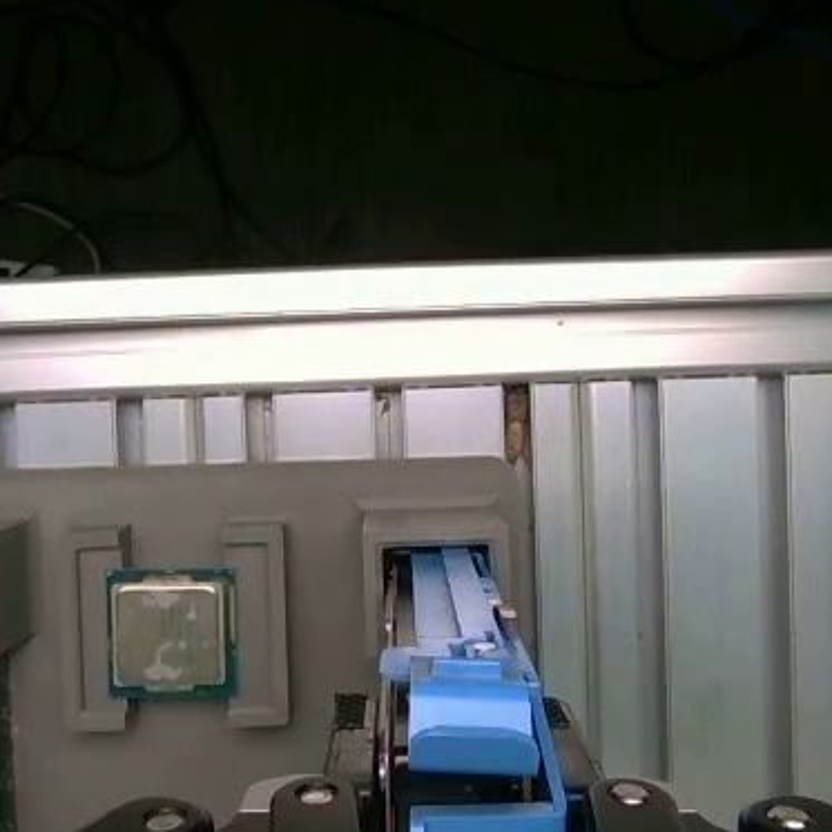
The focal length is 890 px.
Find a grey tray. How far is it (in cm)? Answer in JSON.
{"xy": [300, 494], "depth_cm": 26.4}
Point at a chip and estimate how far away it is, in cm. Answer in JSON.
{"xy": [170, 632], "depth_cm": 25.2}
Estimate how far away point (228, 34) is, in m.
1.09
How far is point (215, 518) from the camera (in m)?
0.26
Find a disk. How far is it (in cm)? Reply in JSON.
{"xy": [451, 605], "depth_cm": 18.7}
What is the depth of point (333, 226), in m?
1.09
